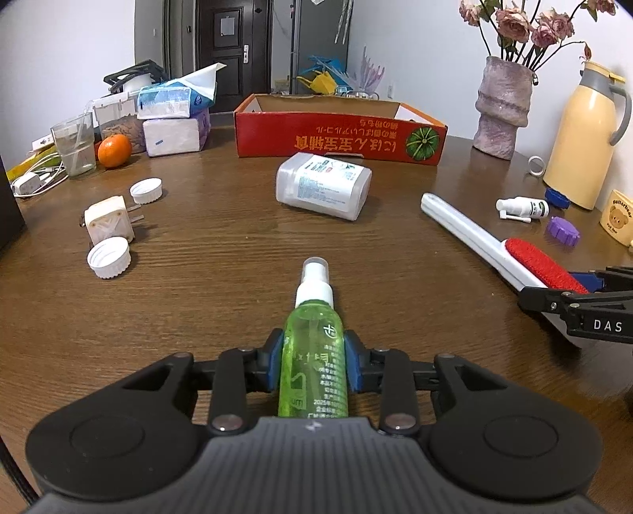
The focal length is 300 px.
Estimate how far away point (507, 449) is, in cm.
4.2
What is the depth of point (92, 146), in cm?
38.9
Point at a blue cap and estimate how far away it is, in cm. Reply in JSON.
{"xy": [557, 199], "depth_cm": 37.7}
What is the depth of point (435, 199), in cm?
29.0
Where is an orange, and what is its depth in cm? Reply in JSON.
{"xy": [115, 148], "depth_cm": 38.2}
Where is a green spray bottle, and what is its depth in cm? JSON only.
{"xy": [313, 386], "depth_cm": 11.2}
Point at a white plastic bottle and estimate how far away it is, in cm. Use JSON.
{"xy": [330, 186], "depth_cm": 26.5}
